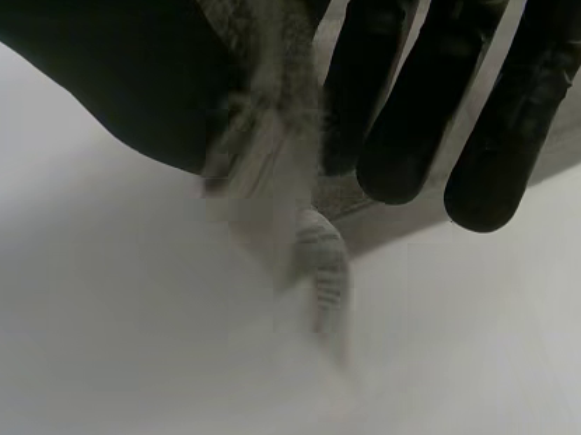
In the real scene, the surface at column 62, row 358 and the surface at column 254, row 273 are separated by 3.4 inches, point to point.
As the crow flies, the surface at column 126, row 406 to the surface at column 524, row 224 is 8.3 inches.
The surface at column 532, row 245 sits 11.2 inches from the camera.
